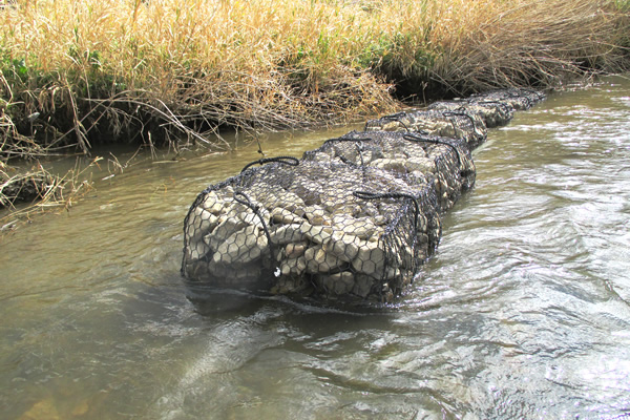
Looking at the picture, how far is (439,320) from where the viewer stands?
246 centimetres

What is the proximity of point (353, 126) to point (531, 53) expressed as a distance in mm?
5048

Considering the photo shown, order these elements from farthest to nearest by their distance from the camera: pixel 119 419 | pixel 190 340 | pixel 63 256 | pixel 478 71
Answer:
pixel 478 71 → pixel 63 256 → pixel 190 340 → pixel 119 419

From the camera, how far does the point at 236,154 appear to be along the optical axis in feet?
19.9

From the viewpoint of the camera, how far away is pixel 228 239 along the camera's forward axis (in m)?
2.74

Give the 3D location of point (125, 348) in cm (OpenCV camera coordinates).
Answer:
(-91, 66, 231)

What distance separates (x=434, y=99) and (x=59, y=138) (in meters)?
7.10

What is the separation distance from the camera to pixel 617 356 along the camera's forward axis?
214 cm

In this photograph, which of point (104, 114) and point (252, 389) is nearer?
point (252, 389)

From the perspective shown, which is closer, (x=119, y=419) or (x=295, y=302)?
(x=119, y=419)

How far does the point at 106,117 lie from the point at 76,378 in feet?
15.4

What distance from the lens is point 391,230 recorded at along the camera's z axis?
261cm

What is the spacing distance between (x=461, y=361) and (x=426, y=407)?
0.35 metres

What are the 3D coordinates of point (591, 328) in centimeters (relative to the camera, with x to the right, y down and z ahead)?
(135, 58, 236)

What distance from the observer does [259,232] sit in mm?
2725

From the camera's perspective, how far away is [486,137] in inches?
258

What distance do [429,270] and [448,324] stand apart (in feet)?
2.00

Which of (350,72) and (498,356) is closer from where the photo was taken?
(498,356)

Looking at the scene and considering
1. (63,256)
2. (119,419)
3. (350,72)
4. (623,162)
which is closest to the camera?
(119,419)

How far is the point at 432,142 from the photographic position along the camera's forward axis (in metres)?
4.63

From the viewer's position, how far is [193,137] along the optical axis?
21.0 feet

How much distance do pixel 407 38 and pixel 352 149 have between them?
5946 millimetres

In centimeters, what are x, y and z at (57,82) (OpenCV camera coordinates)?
(-295, -146, 551)
